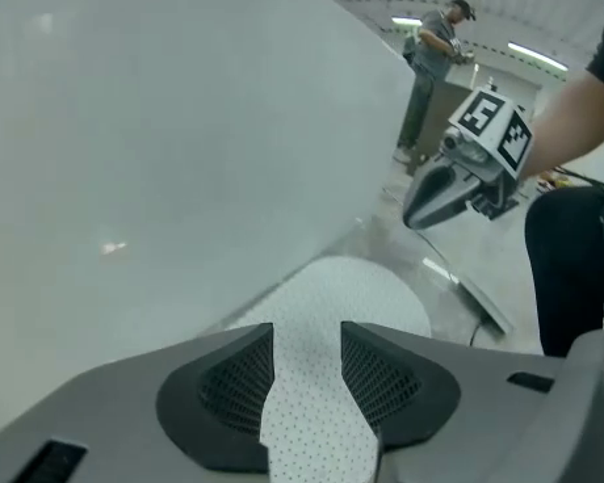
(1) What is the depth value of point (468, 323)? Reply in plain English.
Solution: In this image, the depth of point (468, 323) is roughly 45.3 centimeters.
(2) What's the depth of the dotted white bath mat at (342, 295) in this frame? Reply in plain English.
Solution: In camera coordinates, the dotted white bath mat at (342, 295) has a depth of 51.5 centimeters.
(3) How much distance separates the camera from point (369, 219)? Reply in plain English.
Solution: The distance from the camera to point (369, 219) is 85.0 centimeters.
